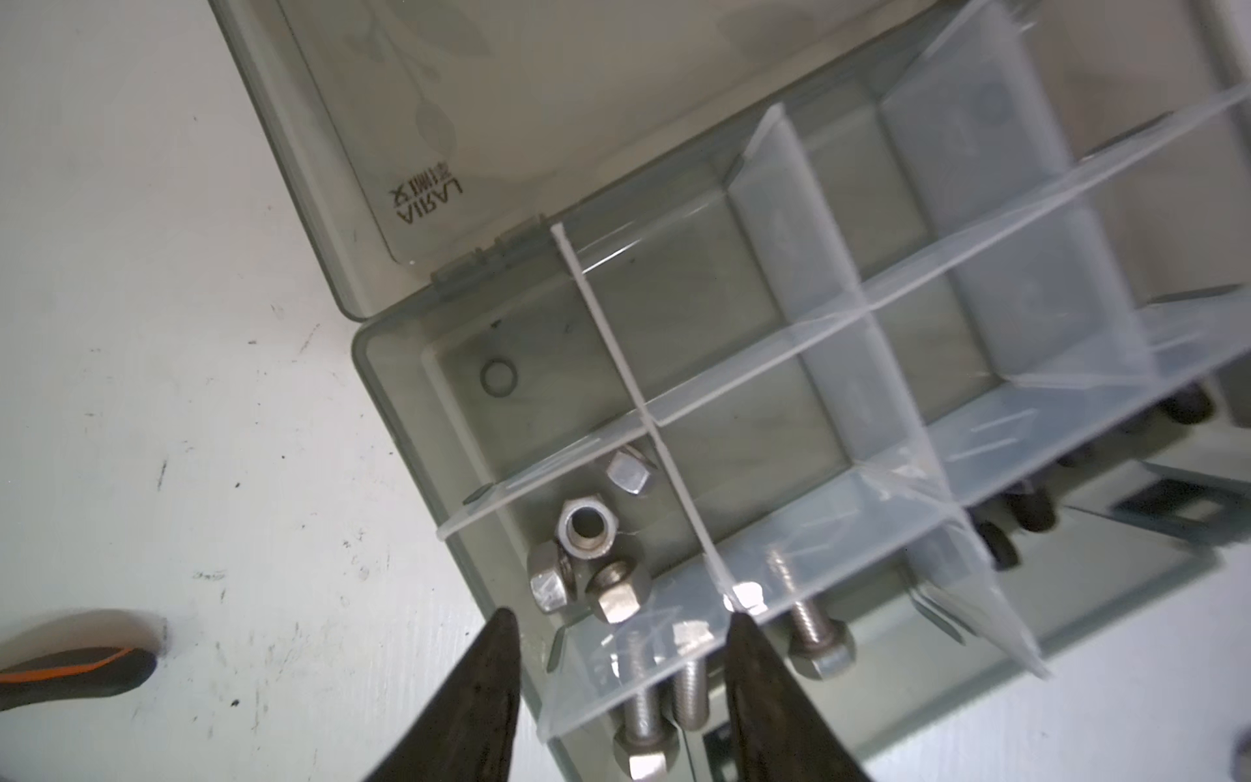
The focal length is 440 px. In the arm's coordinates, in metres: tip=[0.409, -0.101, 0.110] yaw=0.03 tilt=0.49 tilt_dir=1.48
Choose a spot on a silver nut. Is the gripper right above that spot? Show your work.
Silver nut: at (619, 590)
Where the gripper would land: (612, 529)
Gap right in the picture: about 0.002 m
Gap up in the picture: about -0.019 m
Picture right, in the arm's axes = (cos(yaw), sin(yaw)) = (cos(0.03), sin(0.03)) = (1.000, 0.030)
Picture up, in the arm's axes = (-sin(yaw), cos(yaw)) = (-0.030, 1.000)
Move = gap right * picture right + gap up * picture up = 0.002 * (1.000, 0.030) + (-0.019) * (-0.030, 1.000) = (0.003, -0.019) m
Target = tip + move = (0.409, -0.101) + (0.003, -0.019) = (0.412, -0.120) m
Distance to move = sqrt(0.003^2 + (-0.019)^2) = 0.019 m
Lined up (within 0.02 m)? 0.019 < 0.02, so yes
